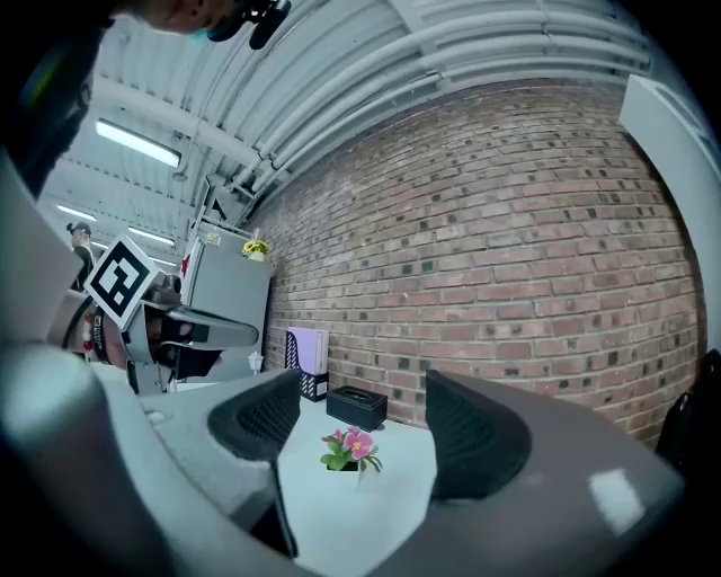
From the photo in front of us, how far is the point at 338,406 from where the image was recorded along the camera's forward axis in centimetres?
53.9

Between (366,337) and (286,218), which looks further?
(286,218)

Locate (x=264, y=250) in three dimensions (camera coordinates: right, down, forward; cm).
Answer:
(-72.6, -27.6, 116.3)

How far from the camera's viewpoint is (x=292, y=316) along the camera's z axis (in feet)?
3.35

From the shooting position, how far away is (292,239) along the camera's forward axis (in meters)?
1.23

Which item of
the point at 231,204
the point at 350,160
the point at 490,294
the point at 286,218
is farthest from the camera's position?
the point at 231,204

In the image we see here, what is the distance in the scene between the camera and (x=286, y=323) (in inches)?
41.00

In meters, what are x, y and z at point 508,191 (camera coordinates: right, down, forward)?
(0.550, -0.360, 0.464)

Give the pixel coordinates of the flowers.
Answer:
[348, 450]

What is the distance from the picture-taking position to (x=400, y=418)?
1.739 ft

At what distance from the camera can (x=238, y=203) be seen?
1865 mm

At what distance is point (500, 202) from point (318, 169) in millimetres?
1402

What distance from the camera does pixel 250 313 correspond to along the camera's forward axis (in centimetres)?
102.1

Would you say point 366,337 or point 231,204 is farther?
point 231,204

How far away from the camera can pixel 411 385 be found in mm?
542

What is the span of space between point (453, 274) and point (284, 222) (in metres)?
1.43

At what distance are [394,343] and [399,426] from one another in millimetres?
308

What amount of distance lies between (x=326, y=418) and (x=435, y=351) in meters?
0.47
